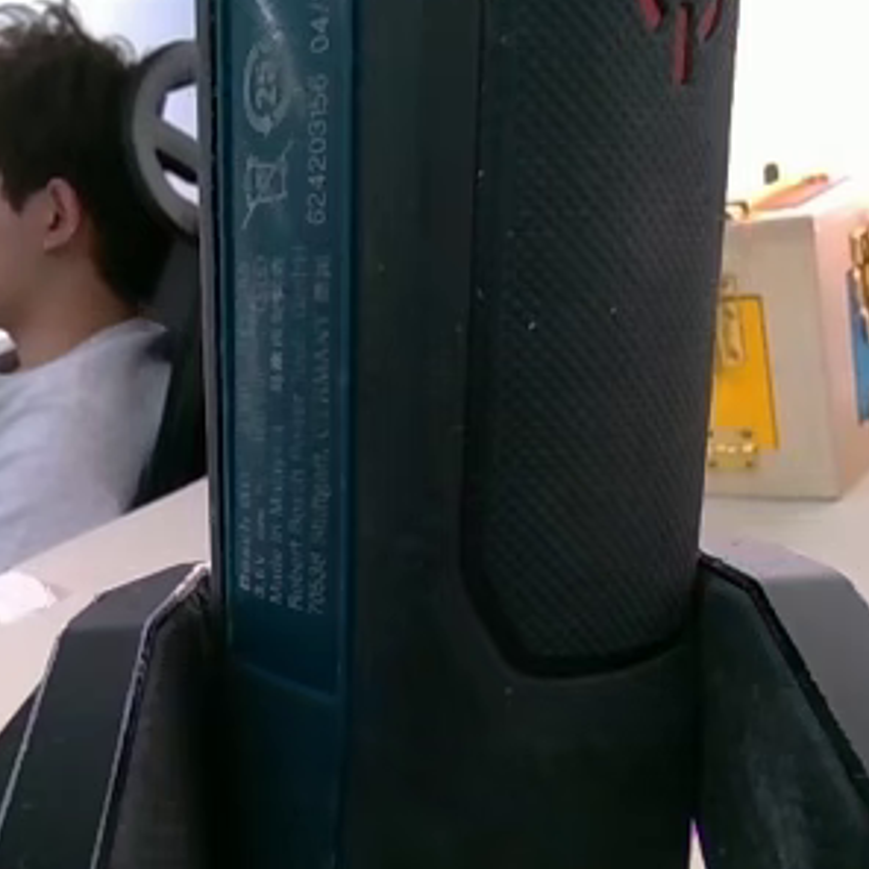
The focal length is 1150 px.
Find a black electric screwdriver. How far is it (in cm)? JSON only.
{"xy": [468, 60], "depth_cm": 6.6}
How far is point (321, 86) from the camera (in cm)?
6.8
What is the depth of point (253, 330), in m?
0.08
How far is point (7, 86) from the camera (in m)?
0.94
